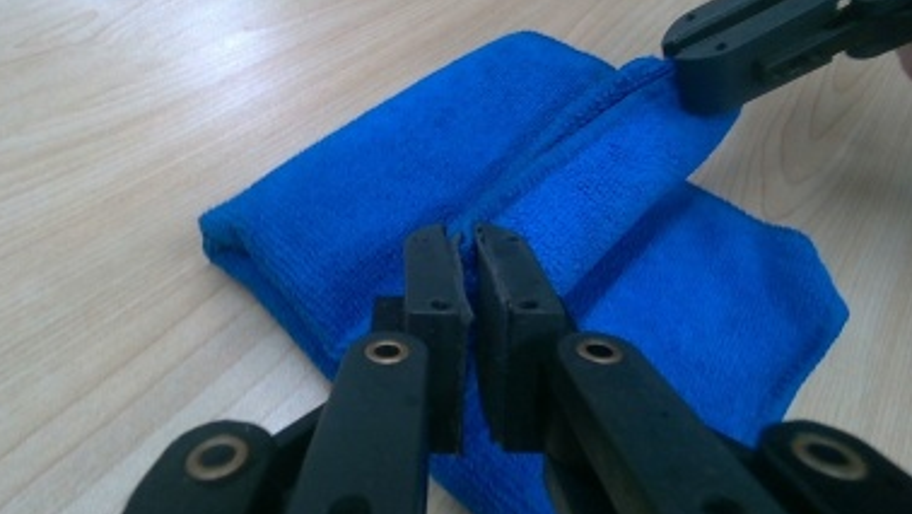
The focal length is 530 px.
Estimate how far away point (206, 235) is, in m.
0.156
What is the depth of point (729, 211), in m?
0.194
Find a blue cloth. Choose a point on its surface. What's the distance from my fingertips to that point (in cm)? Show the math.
Where the fingertips would meet: pixel (450, 273), depth ~ 11.4 cm
Blue cloth: pixel (539, 141), depth ~ 16.3 cm
Forward = object depth - fingertip depth = 16.3 - 11.4 = 4.9 cm
Right of the fingertips ~ 3.2 cm
Down from the fingertips ~ -3.8 cm
Straight-line distance = sqrt(forward**2 + right**2 + down**2) = sqrt(4.9**2 + 3.2**2 + (-3.8)**2) = 7.0 cm
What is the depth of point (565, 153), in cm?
15.4
